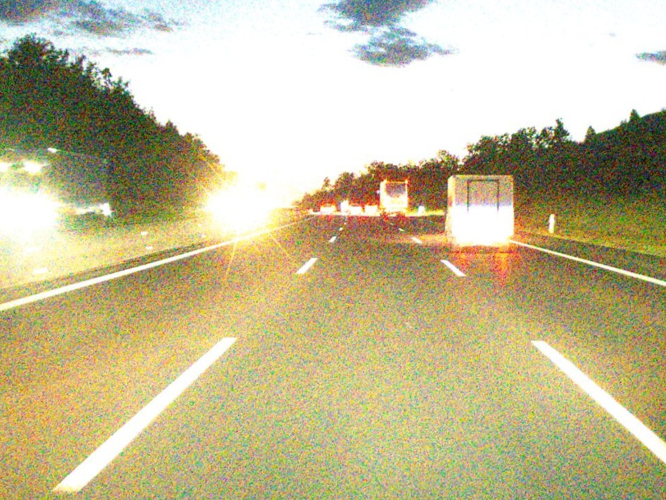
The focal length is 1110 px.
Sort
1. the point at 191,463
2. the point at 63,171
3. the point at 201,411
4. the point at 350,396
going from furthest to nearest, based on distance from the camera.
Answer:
the point at 63,171, the point at 350,396, the point at 201,411, the point at 191,463

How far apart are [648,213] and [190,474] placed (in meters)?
52.1

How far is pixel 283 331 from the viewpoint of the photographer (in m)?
13.6

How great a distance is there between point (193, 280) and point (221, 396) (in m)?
12.8

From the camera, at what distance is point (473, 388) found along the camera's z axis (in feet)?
30.5

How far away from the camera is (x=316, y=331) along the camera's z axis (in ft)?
43.6

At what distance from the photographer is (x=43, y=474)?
21.3 feet

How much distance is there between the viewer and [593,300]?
1755cm

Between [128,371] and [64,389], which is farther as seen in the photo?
[128,371]

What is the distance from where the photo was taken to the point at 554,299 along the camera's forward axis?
700 inches

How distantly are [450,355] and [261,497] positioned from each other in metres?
5.64

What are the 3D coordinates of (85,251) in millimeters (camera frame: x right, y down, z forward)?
(-5559, 12, 25526)

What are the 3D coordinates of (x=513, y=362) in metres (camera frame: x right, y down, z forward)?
(1.77, 1.05, 10.84)

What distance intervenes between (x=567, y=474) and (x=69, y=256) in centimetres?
1905

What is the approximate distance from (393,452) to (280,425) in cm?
103

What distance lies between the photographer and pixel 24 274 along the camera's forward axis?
20.8m

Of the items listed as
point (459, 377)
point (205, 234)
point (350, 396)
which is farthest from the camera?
point (205, 234)

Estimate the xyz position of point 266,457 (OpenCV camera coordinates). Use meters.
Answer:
(-0.40, 1.19, 6.85)

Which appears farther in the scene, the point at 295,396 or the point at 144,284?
the point at 144,284

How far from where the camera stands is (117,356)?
11247 mm

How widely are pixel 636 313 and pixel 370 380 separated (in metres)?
6.93

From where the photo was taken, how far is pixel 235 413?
8318 millimetres

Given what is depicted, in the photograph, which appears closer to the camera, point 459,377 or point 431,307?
point 459,377
